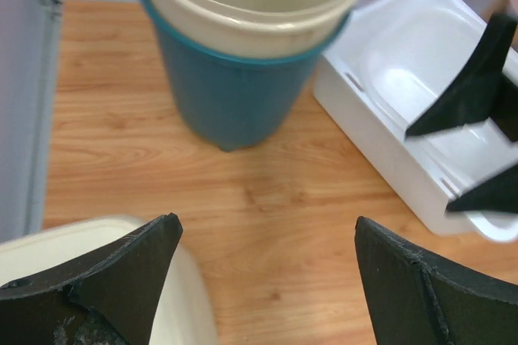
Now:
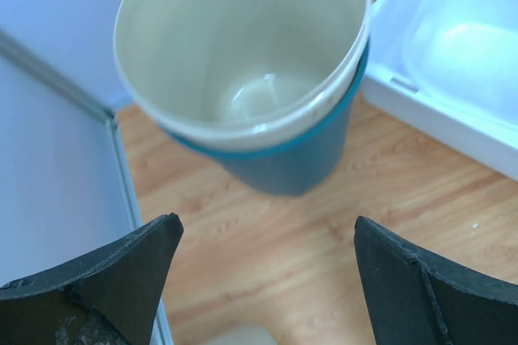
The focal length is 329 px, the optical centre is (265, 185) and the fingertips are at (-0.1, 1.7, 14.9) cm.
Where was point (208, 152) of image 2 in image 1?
[165, 31]
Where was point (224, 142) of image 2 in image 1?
[189, 19]
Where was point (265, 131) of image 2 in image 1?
[238, 25]
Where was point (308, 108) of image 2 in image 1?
[287, 27]
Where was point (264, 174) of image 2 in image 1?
[209, 97]
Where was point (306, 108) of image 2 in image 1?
[286, 26]
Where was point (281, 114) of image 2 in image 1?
[258, 16]
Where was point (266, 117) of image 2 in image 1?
[242, 12]
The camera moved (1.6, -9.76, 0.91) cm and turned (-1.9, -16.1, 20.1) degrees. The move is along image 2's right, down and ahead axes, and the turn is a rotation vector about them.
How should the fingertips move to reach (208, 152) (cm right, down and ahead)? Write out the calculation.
Match in image 1: (165, 31)
Lens distortion: small
With the camera's turn undone = (165, 31) rotated by (1.9, 16.1, -20.1) degrees = (212, 54)
Disparity in y = 54 - 152 = -98 px
Pixels from centre = 54 - 185 = -131 px
Depth = (focal length * move down - pixels from centre * move ahead) / disparity = (329 * (-9.76) - (-131) * 0.91) / (-98) = (-3211.04 - (-119.21)) / (-98) = -3091.83 / (-98) = 31.5 cm
Right of the camera = (x - centre x) * depth / focal length = (208 - 265) * 31.5 / 329 = -5.5 cm
Down from the camera = (y - centre y) * depth / focal length = (152 - 185) * 31.5 / 329 = -3.2 cm
Offset = (right, down, depth) - fingertips = (-5.5, -3.2, 31.5) - (-0.1, 1.7, 14.9) = (-5.4, -4.9, 16.6) cm
Between the fingers? no
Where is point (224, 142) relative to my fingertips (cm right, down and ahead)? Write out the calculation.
Match in image 1: (189, 19)
Lens distortion: small
With the camera's turn undone = (189, 19) rotated by (1.9, 16.1, -20.1) degrees = (228, 33)
Disparity in y = 33 - 142 = -109 px
Pixels from centre = 33 - 185 = -152 px
Depth = (focal length * move down - pixels from centre * move ahead) / disparity = (329 * (-9.76) - (-152) * 0.91) / (-109) = (-3211.04 - (-138.32)) / (-109) = -3072.72 / (-109) = 28.2 cm
Right of the camera = (x - centre x) * depth / focal length = (224 - 265) * 28.2 / 329 = -3.5 cm
Down from the camera = (y - centre y) * depth / focal length = (142 - 185) * 28.2 / 329 = -3.7 cm
Offset = (right, down, depth) - fingertips = (-3.5, -3.7, 28.2) - (-0.1, 1.7, 14.9) = (-3.4, -5.4, 13.3) cm
Between the fingers? no
